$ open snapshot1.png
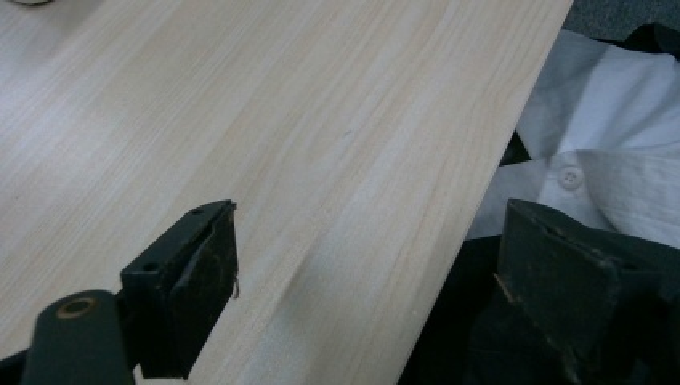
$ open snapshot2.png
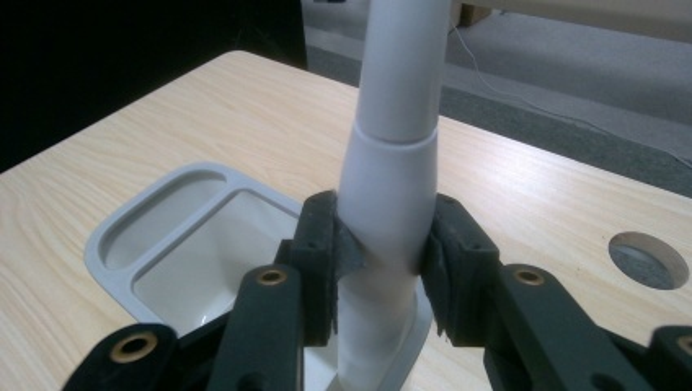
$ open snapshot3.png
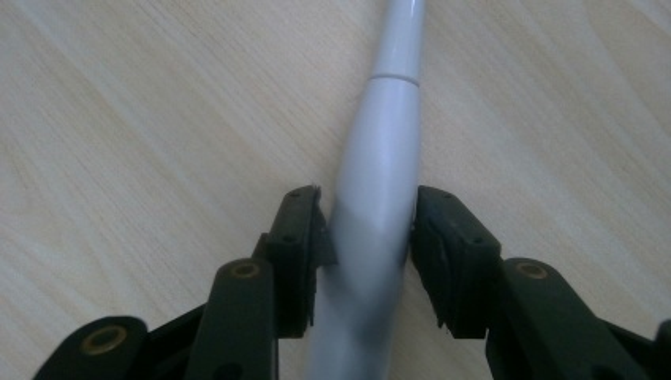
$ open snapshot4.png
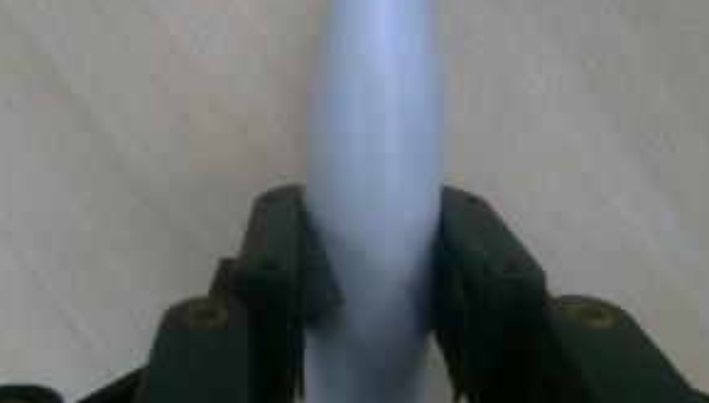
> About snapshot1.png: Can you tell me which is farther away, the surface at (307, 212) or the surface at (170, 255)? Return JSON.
{"value": "surface at (307, 212)"}
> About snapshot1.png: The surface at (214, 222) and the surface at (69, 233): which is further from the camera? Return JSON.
{"value": "surface at (69, 233)"}
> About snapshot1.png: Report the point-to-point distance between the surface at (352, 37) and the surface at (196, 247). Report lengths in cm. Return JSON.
{"value_cm": 12.5}
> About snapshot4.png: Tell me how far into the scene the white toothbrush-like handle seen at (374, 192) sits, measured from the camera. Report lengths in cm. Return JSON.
{"value_cm": 8.3}
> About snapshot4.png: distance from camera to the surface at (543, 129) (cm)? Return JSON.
{"value_cm": 13.3}
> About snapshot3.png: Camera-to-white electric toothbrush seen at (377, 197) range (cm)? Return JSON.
{"value_cm": 8.3}
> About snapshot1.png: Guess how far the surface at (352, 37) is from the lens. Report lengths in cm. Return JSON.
{"value_cm": 16.1}
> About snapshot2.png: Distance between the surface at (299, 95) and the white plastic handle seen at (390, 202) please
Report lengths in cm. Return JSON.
{"value_cm": 38.0}
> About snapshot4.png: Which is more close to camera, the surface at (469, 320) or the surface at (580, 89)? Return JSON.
{"value": "surface at (469, 320)"}
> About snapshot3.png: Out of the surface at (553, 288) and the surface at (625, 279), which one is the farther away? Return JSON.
{"value": "surface at (625, 279)"}
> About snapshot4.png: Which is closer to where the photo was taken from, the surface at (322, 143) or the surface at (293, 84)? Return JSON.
{"value": "surface at (322, 143)"}
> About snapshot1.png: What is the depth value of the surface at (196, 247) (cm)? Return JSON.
{"value_cm": 7.6}
